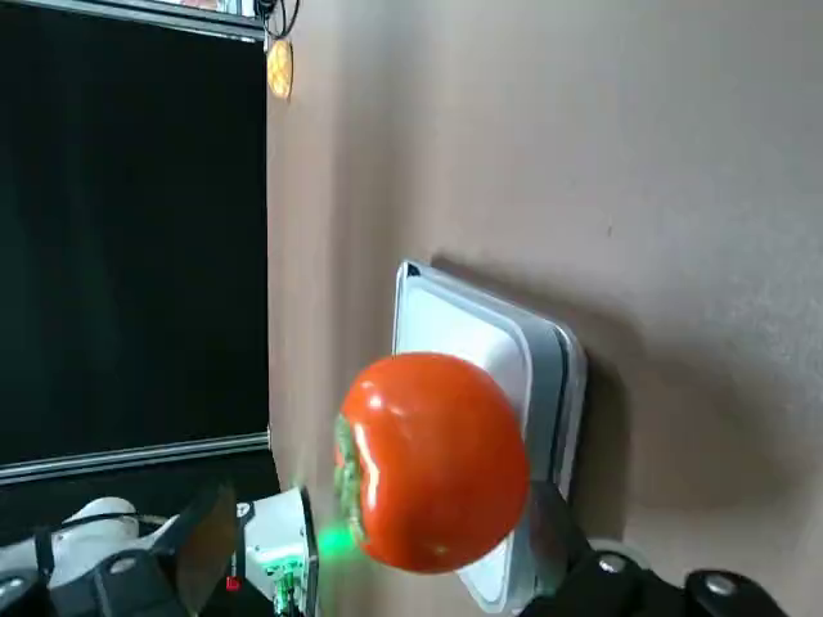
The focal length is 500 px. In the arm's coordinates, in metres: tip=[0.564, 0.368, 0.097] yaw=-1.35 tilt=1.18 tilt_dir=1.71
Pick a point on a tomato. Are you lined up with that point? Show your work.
Tomato: pixel (432, 459)
Going straight down, the gripper lands at: (433, 477)
Offset right in the picture ≈ -0.001 m
Offset up in the picture ≈ 0.006 m
Picture right, in the arm's axes = (cos(yaw), sin(yaw)) = (cos(-1.35), sin(-1.35)) = (0.219, -0.976)
Picture up, in the arm's axes = (-sin(yaw), cos(yaw)) = (0.976, 0.219)
Move = offset right × picture right + offset up × picture up = -0.001 × (0.219, -0.976) + 0.006 × (0.976, 0.219) = (0.006, 0.002) m
Target = tip + move = (0.564, 0.368) + (0.006, 0.002) = (0.570, 0.370) m
Length of the move = √(0.006² + 0.002²) = 0.006 m
Lined up (within 0.02 m)? 0.006 < 0.02, so yes
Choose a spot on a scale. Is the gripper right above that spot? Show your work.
Scale: pixel (494, 341)
Going straight down, the gripper lands at: (433, 477)
Offset right in the picture ≈ -0.042 m (measured parallel to the ground, though from here the point appears right of the landing spot)
Offset up in the picture ≈ 0.038 m
Picture right, in the arm's axes = (cos(yaw), sin(yaw)) = (cos(-1.35), sin(-1.35)) = (0.219, -0.976)
Picture up, in the arm's axes = (-sin(yaw), cos(yaw)) = (0.976, 0.219)
Move = offset right × picture right + offset up × picture up = -0.042 × (0.219, -0.976) + 0.038 × (0.976, 0.219) = (0.028, 0.049) m
Target = tip + move = (0.564, 0.368) + (0.028, 0.049) = (0.592, 0.417) m
Length of the move = √(0.028² + 0.049²) = 0.056 m
Lined up (within 0.02 m)? 0.056 ≥ 0.02, so no
